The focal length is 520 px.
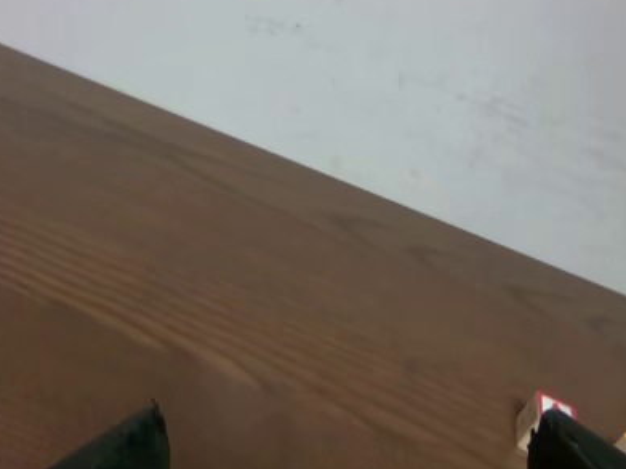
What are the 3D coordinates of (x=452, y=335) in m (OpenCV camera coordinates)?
(0.116, 0.084, 0.424)

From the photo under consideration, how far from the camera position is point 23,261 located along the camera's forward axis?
1.145 ft

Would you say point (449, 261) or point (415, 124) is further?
point (415, 124)

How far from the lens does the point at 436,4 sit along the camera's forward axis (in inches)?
20.25

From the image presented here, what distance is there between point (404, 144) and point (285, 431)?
376mm

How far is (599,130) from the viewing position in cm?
52.9

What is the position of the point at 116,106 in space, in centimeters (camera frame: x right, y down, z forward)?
(-21.6, -14.1, 59.4)

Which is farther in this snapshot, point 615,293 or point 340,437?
point 615,293

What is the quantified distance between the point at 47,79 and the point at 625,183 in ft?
2.12

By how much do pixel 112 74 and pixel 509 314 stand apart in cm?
51.2

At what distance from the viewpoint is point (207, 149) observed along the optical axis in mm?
574

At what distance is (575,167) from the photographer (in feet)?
1.81

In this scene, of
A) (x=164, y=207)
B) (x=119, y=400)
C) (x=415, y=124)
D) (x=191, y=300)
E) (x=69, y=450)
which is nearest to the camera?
(x=69, y=450)

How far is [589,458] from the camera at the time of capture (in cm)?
7.2

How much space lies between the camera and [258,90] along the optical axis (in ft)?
1.94

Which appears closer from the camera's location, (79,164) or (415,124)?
(79,164)

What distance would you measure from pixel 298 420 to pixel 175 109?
43.6 cm

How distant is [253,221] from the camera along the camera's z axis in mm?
479

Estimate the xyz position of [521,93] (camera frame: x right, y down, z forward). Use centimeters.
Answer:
(21.7, -14.7, 53.1)

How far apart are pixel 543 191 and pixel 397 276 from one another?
0.22m

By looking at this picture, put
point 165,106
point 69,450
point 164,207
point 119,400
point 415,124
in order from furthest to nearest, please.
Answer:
point 165,106
point 415,124
point 164,207
point 119,400
point 69,450

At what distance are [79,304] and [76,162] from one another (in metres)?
0.19

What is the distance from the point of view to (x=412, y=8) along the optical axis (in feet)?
1.71
